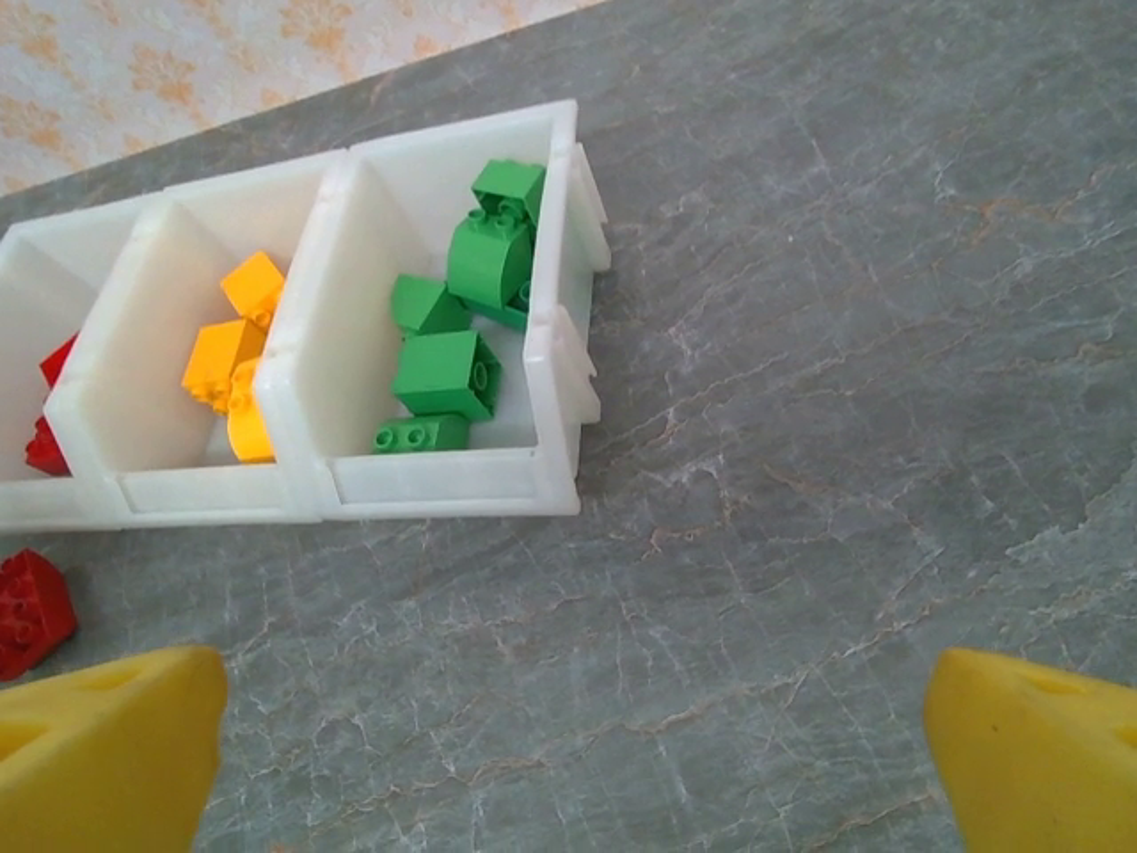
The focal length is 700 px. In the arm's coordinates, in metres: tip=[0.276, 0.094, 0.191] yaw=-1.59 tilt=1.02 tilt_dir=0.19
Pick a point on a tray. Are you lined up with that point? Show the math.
Tray: pixel (427, 484)
Where the gripper would land if lowered vertically: (744, 771)
Gap right in the picture ≈ -0.108 m
Gap up in the picture ≈ 0.104 m
Picture right, in the arm's axes = (cos(yaw), sin(yaw)) = (cos(-1.59), sin(-1.59)) = (-0.019, -1.000)
Picture up, in the arm's axes = (-sin(yaw), cos(yaw)) = (1.000, -0.019)
Move = gap right × picture right + gap up × picture up = -0.108 × (-0.019, -1.000) + 0.104 × (1.000, -0.019) = (0.106, 0.106) m
New position = tip + move = (0.276, 0.094) + (0.106, 0.106) = (0.382, 0.200) m
Distance to move = √(0.106² + 0.106²) = 0.150 m
Lined up (within 0.02 m)? 0.150 ≥ 0.02, so no
